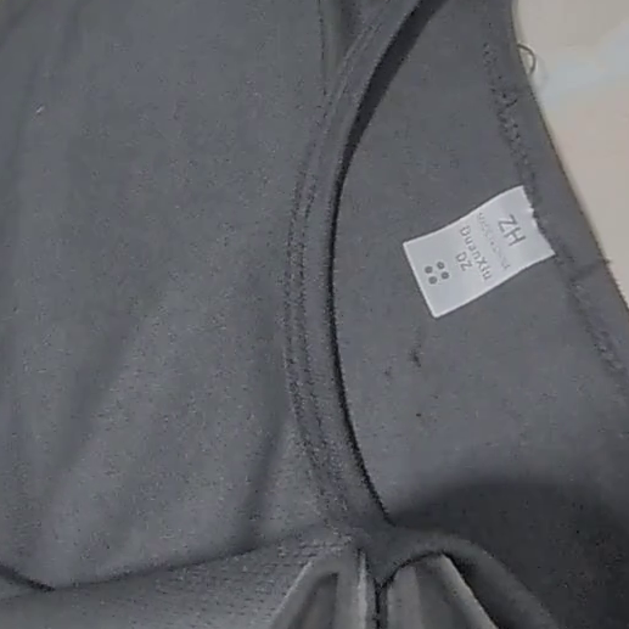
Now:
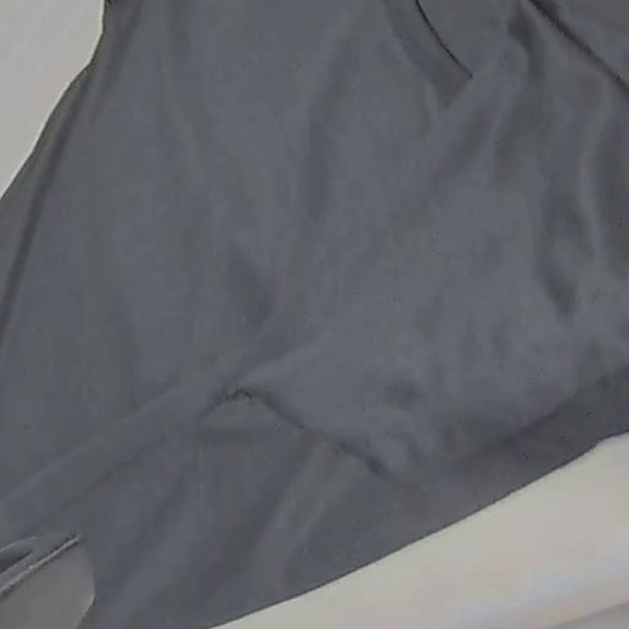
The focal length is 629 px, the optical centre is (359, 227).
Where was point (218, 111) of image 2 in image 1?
[57, 222]
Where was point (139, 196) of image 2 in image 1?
out of view
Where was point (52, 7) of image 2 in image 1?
out of view
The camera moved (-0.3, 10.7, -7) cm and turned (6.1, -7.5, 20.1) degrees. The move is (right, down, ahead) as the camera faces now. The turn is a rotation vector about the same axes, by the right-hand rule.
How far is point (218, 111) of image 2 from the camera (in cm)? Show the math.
Match in image 1: (57, 222)
Lens distortion: too large to triangulate
Depth ≈ 28.9 cm
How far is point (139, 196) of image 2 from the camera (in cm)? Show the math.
Match in image 1: out of view, so can't triangulate
Depth ≈ 31.3 cm
